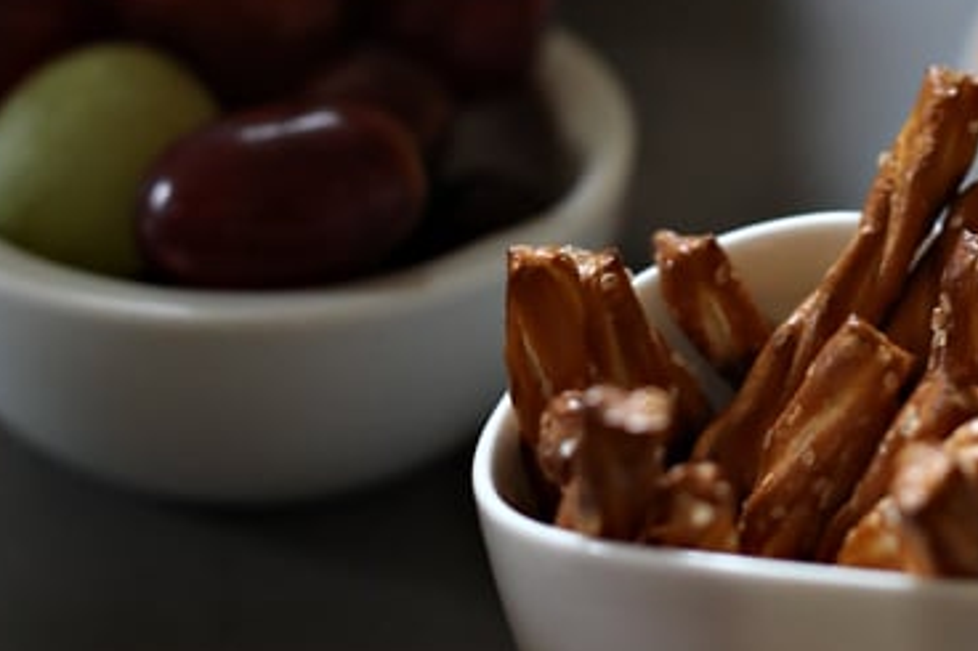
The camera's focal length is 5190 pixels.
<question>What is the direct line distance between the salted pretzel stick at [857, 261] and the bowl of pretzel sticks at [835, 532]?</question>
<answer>Approximately 36 millimetres.</answer>
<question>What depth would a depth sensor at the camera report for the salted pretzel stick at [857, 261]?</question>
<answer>Approximately 526 millimetres.</answer>
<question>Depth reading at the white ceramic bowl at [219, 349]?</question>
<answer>Approximately 555 millimetres.</answer>
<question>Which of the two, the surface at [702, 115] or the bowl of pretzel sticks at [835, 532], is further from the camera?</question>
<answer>The surface at [702, 115].</answer>
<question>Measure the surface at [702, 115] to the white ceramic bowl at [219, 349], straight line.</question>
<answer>Approximately 117 millimetres.</answer>
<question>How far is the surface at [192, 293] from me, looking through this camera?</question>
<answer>Approximately 559 millimetres.</answer>
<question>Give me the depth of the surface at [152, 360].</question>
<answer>Approximately 557 millimetres.</answer>
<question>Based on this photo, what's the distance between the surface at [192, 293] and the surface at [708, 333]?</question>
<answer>Approximately 66 millimetres.</answer>
